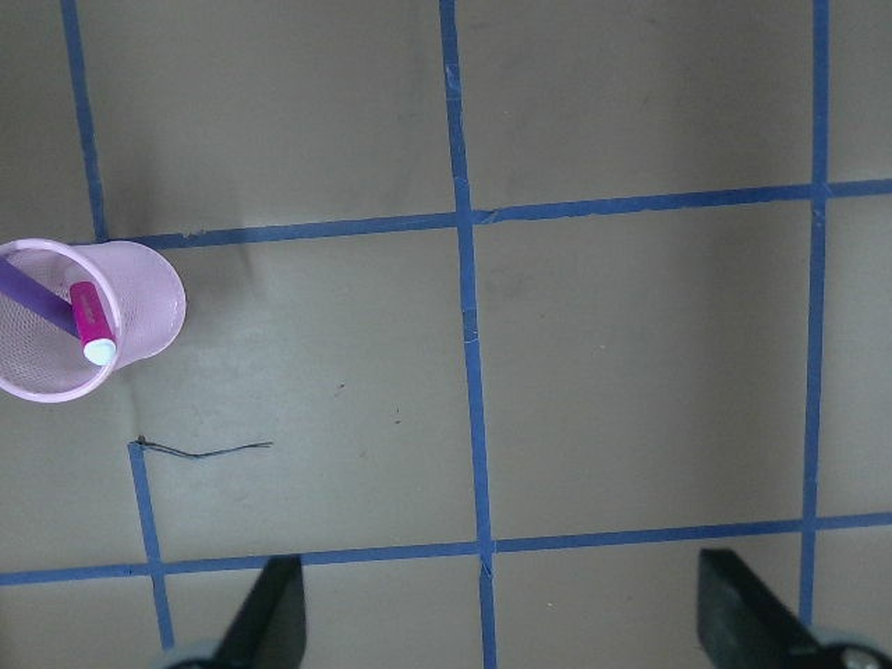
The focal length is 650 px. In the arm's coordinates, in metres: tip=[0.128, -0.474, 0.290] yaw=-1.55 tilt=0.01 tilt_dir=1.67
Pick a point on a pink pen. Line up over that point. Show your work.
Pink pen: at (94, 331)
Going straight down, the gripper lands at: (471, 369)
Error right in the picture ~ -0.200 m
Error up in the picture ~ 0.044 m
Picture right, in the arm's axes = (cos(yaw), sin(yaw)) = (cos(-1.55), sin(-1.55)) = (0.021, -1.000)
Picture up, in the arm's axes = (-sin(yaw), cos(yaw)) = (1.000, 0.021)
Move = error right * picture right + error up * picture up = -0.200 * (0.021, -1.000) + 0.044 * (1.000, 0.021) = (0.040, 0.201) m
Goal = tip + move = (0.128, -0.474) + (0.040, 0.201) = (0.168, -0.273) m
Length of the move = sqrt(0.040**2 + 0.201**2) = 0.205 m
Lined up already (within 0.02 m)? 0.205 >= 0.02, so no
